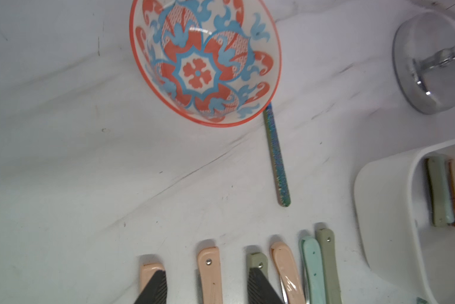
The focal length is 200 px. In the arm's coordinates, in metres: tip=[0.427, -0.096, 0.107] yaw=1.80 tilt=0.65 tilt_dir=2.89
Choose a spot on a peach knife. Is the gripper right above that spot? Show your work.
Peach knife: pixel (210, 299)
Where the gripper would land: (167, 233)
Offset right in the picture ≈ 0.037 m
Offset up in the picture ≈ -0.055 m
Picture right, in the arm's axes = (cos(yaw), sin(yaw)) = (cos(1.80), sin(1.80)) = (-0.227, 0.974)
Picture up, in the arm's axes = (-sin(yaw), cos(yaw)) = (-0.974, -0.227)
Move = offset right × picture right + offset up × picture up = 0.037 × (-0.227, 0.974) + (-0.055) × (-0.974, -0.227) = (0.045, 0.049) m
New position = tip + move = (0.427, -0.096) + (0.045, 0.049) = (0.472, -0.047) m
Distance to move = √(0.045² + 0.049²) = 0.067 m
Lined up (within 0.02 m)? 0.067 ≥ 0.02, so no
